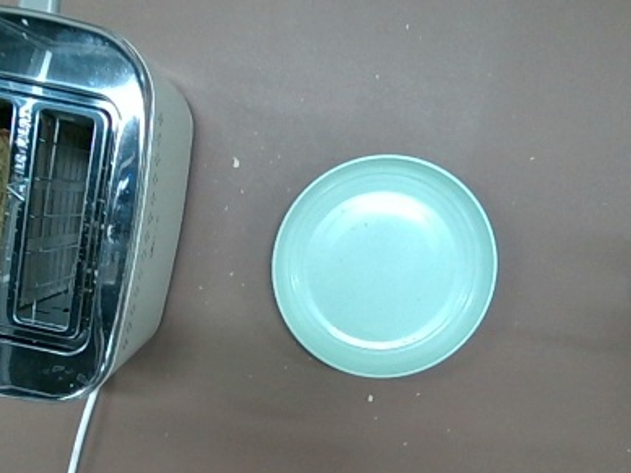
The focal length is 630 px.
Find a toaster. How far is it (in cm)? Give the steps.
Position in the image: (153, 148)
Edges: (13, 395), (66, 18)
Apparent size = sqrt((66 - 13)^2 + (395 - 18)^2) = 381 px
Real size: about 24.1 cm
Distance from the camera = focal length * real size / apparent size = 630 * 24.1 / 381 = 39.9 cm
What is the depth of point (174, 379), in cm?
60.9
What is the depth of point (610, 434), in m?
0.608
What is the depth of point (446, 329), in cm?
57.6
